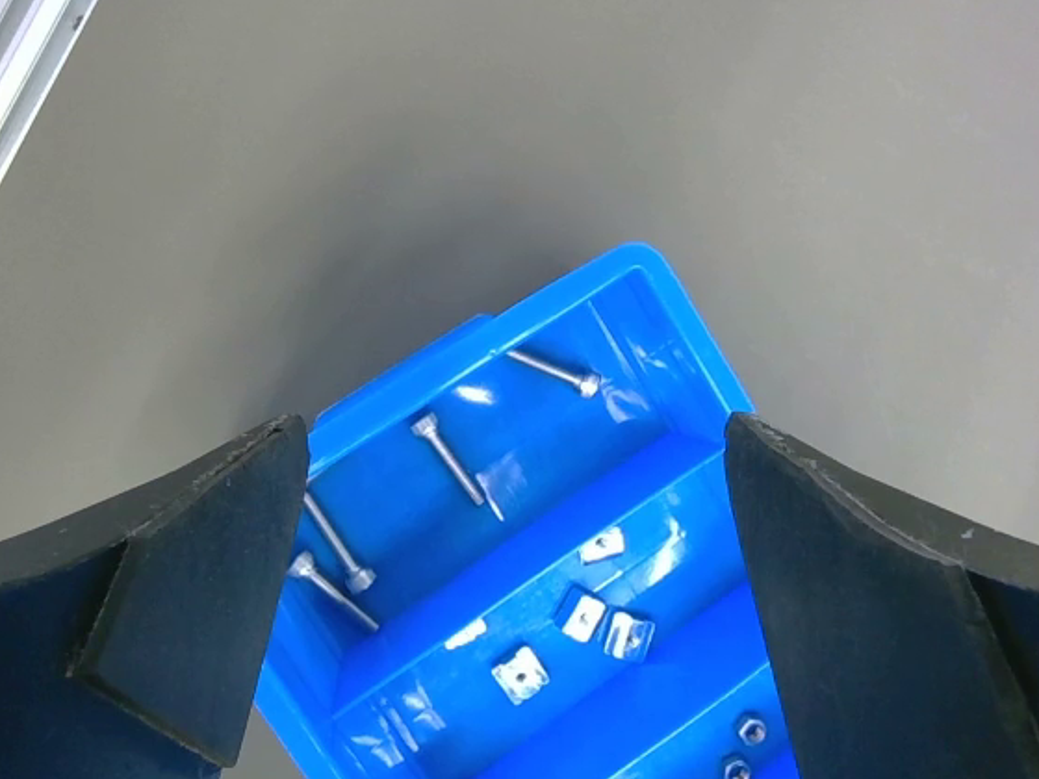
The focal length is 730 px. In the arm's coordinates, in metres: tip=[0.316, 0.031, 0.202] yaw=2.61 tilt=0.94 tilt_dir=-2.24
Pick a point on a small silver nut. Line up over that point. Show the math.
Small silver nut: pixel (752, 731)
Where the gripper would land: (445, 406)
Error right in the picture: about 0.147 m
Error up in the picture: about -0.157 m
Picture right, in the arm's axes = (cos(yaw), sin(yaw)) = (cos(2.61), sin(2.61)) = (-0.862, 0.507)
Picture up, in the arm's axes = (-sin(yaw), cos(yaw)) = (-0.507, -0.862)
Move = error right * picture right + error up * picture up = 0.147 * (-0.862, 0.507) + (-0.157) * (-0.507, -0.862) = (-0.047, 0.210) m
Target = tip + move = (0.316, 0.031) + (-0.047, 0.210) = (0.269, 0.241) m
Distance to move = sqrt((-0.047)^2 + 0.210^2) = 0.215 m
Already lined up (within 0.02 m)? 0.215 >= 0.02, so no
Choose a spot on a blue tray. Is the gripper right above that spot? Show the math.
Blue tray: pixel (401, 700)
Where the gripper would land: (445, 406)
Error right in the picture: about -0.020 m
Error up in the picture: about -0.130 m
Picture right, in the arm's axes = (cos(yaw), sin(yaw)) = (cos(2.61), sin(2.61)) = (-0.862, 0.507)
Picture up, in the arm's axes = (-sin(yaw), cos(yaw)) = (-0.507, -0.862)
Move = error right * picture right + error up * picture up = -0.020 * (-0.862, 0.507) + (-0.130) * (-0.507, -0.862) = (0.083, 0.102) m
Target = tip + move = (0.316, 0.031) + (0.083, 0.102) = (0.399, 0.133) m
Distance to move = sqrt(0.083^2 + 0.102^2) = 0.132 m
Lined up (within 0.02 m)? 0.132 >= 0.02, so no
